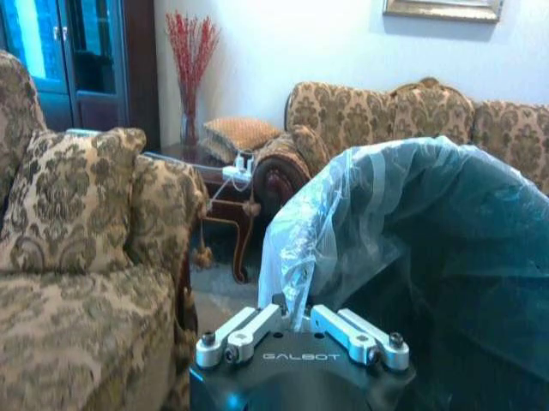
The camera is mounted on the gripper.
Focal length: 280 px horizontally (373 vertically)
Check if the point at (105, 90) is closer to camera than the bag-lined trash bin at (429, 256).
No
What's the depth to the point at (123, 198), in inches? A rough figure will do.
37 inches
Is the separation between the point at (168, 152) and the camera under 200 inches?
Yes
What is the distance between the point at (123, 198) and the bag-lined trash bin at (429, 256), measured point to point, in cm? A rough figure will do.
96 centimeters
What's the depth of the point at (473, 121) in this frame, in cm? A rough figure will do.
187 centimeters
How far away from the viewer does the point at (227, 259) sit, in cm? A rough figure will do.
174 centimeters
